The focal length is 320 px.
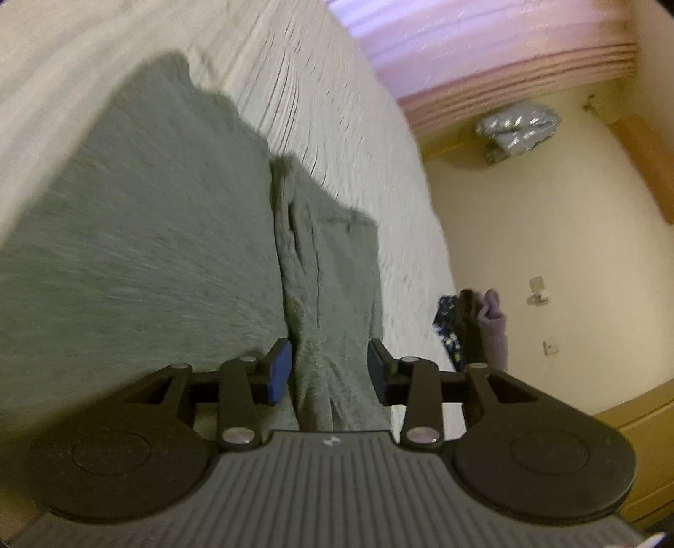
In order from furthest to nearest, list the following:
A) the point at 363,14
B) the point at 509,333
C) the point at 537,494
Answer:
the point at 509,333 → the point at 363,14 → the point at 537,494

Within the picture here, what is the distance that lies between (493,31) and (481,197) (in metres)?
1.11

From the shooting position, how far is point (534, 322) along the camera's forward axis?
1556 mm

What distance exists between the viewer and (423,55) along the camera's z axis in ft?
4.62

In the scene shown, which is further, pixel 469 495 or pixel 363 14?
pixel 363 14

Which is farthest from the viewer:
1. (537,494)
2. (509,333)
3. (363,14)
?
(509,333)

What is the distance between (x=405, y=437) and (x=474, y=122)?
2281mm

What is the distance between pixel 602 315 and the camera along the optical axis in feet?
4.43

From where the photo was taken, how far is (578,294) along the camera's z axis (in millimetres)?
1458

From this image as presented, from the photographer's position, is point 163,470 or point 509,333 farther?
point 509,333

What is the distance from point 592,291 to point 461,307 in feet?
4.20

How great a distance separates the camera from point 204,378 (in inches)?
3.68

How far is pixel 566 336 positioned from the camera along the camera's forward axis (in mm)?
1438

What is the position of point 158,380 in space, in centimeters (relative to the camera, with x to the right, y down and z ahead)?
(-5.7, 3.2, 8.8)

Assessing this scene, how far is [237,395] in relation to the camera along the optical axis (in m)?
0.08

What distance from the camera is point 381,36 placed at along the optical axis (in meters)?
1.32

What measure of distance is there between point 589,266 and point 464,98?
1284 mm

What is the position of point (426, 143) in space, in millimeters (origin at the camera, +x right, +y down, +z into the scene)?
(647, -960, 2015)

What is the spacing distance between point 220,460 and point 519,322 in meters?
1.91

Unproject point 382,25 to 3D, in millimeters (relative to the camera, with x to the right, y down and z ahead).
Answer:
(256, -1348, 1262)

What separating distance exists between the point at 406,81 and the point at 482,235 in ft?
3.47

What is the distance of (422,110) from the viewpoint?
172.3cm

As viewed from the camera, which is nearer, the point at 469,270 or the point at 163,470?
the point at 163,470
